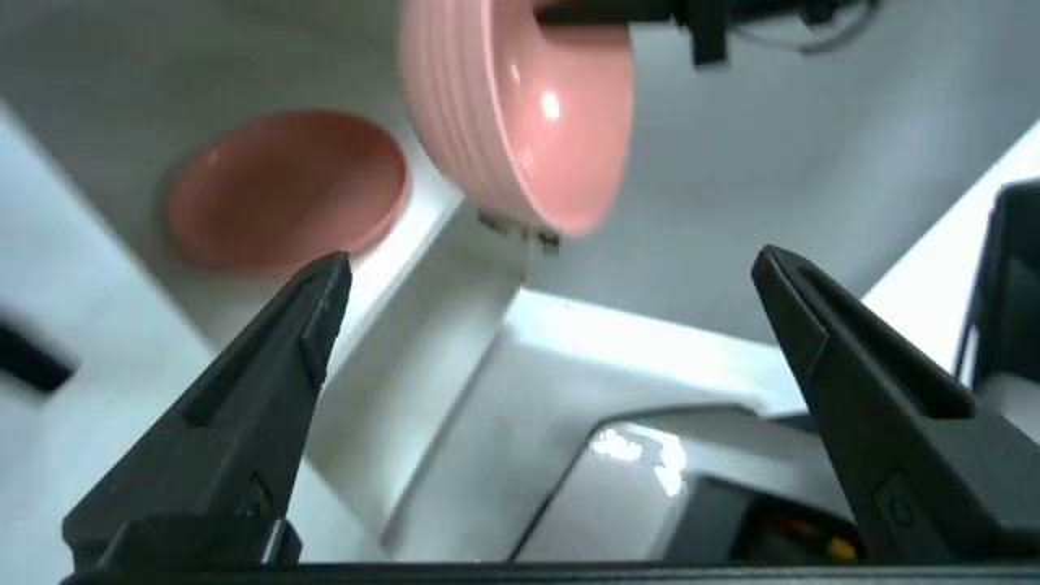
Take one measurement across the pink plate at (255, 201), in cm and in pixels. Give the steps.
Actual span ~ 17.0 cm
Edge pixels: (170, 228), (403, 157)
Apparent span = sqrt((403 - 170)**2 + (228 - 157)**2) = 244 px
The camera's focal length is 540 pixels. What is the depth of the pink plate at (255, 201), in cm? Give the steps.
Distance from the camera = focal length * actual span / apparent span = 540 * 17.0 / 244 = 37.6 cm
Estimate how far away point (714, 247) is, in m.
0.61
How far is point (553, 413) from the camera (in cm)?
75.9
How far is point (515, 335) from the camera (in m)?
0.83
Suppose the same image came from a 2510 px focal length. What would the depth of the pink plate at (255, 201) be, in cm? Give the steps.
Distance from the camera = focal length * actual span / apparent span = 2510 * 17.0 / 244 = 174.9 cm
